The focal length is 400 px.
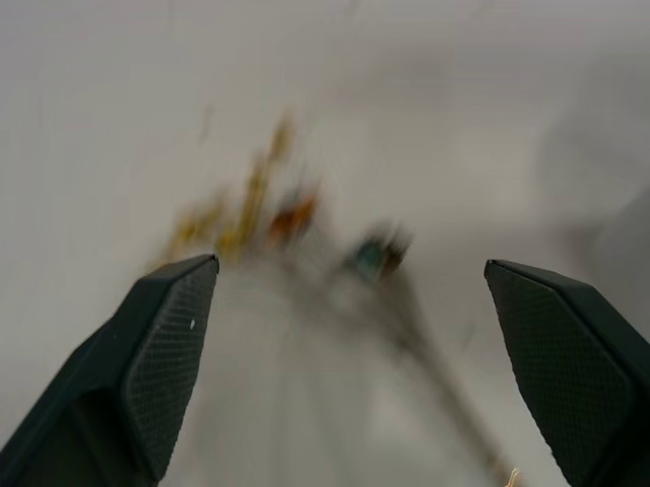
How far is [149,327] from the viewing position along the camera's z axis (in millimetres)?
66

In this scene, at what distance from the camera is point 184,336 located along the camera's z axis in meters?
0.079

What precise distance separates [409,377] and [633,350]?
0.128 m

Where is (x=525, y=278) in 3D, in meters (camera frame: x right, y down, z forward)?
(0.044, 0.007, 0.087)

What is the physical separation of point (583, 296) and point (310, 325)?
145 millimetres

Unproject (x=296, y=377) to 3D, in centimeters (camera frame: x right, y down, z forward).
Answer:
(-1.4, 6.3, 19.0)

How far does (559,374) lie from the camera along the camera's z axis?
7.4cm

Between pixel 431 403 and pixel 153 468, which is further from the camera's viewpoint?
pixel 431 403

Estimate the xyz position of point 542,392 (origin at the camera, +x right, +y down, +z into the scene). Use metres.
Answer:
(0.043, 0.029, 0.079)

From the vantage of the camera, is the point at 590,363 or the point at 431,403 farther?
the point at 431,403

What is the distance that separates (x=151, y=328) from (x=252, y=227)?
176 millimetres

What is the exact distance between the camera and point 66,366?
6.2 centimetres

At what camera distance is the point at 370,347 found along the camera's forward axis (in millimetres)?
194

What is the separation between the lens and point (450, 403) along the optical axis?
0.559 feet

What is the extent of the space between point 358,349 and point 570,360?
0.131m

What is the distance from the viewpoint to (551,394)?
0.076m

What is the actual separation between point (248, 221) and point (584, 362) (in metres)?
0.201

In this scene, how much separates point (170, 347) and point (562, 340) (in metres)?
0.072

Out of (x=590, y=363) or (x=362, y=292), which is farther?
(x=362, y=292)

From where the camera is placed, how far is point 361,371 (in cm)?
18.9

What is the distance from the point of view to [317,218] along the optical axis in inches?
9.37
